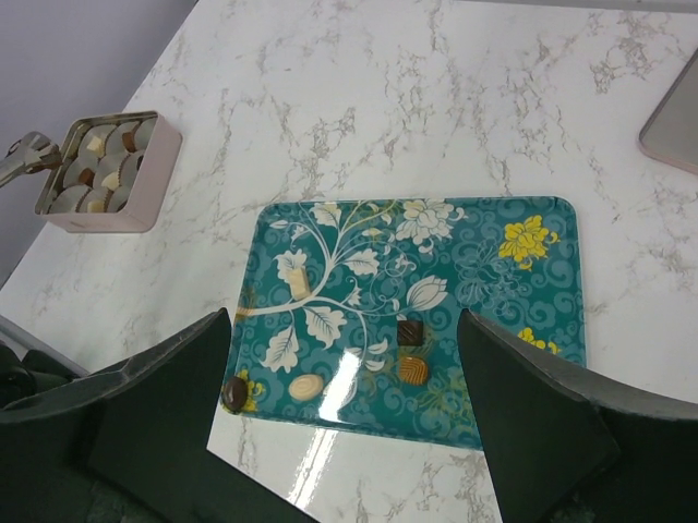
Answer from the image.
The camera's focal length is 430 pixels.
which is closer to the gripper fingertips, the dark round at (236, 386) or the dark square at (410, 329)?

The dark square.

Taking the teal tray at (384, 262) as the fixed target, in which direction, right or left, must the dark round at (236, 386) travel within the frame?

Right.

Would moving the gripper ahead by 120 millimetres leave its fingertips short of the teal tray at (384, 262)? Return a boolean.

True

